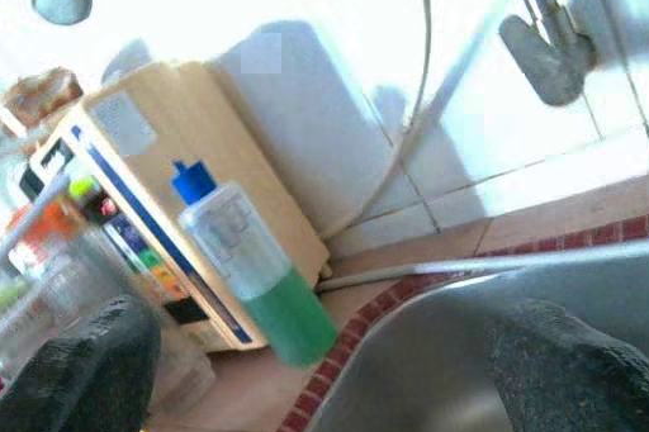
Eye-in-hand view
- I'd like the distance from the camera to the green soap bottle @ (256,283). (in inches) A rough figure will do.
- Depth: 17 inches.
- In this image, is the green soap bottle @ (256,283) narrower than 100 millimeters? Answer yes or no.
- Yes.
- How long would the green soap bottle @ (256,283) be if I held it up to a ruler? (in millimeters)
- 203 millimeters or so.
